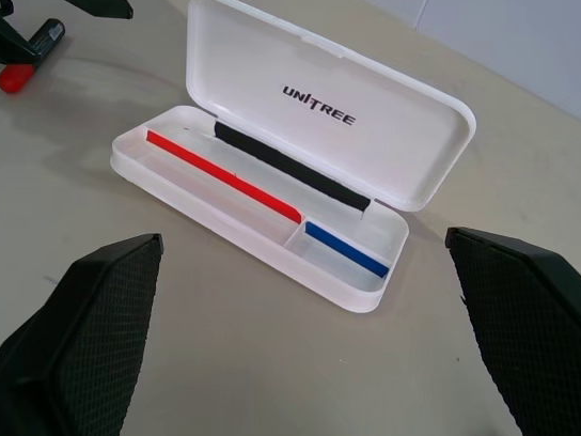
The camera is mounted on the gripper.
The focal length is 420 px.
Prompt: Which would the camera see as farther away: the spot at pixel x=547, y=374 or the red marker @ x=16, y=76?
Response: the red marker @ x=16, y=76

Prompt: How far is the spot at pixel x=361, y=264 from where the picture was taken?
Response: about 27.2 centimeters

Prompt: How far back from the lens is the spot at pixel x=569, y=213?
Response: about 37.7 centimeters

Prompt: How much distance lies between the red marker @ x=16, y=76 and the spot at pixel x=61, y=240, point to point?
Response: about 16.7 centimeters

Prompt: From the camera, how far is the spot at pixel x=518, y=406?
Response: about 7.5 centimeters

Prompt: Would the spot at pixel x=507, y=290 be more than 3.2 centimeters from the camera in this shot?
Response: yes

